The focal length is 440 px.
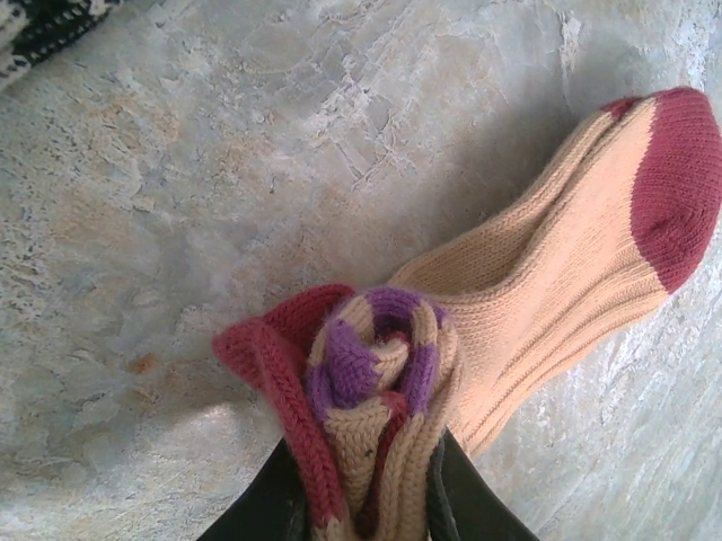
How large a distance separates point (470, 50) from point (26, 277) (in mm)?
110

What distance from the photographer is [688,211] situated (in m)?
0.136

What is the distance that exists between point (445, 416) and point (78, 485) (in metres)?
0.076

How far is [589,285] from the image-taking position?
0.140 meters

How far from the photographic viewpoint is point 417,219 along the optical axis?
116 mm

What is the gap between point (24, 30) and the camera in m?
0.063

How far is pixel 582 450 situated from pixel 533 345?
93mm

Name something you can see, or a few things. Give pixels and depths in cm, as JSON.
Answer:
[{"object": "striped sock", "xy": [44, 28], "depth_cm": 6.4}, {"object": "tan sock", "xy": [564, 248], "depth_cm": 12.3}]

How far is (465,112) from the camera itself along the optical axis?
0.380ft

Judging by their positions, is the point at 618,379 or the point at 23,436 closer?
the point at 23,436

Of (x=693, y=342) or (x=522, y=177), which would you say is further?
(x=693, y=342)

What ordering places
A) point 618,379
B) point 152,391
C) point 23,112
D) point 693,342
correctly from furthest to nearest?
point 693,342 > point 618,379 > point 152,391 > point 23,112

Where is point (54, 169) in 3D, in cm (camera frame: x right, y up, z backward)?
(-5.2, 1.8, -7.5)

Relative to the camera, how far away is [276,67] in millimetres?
89

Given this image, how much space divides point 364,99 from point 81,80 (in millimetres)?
56

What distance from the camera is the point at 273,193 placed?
0.313 ft

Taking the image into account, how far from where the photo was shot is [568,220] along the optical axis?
4.62 inches

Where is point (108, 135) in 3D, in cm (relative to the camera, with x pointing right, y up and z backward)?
(-4.5, 2.4, -7.8)
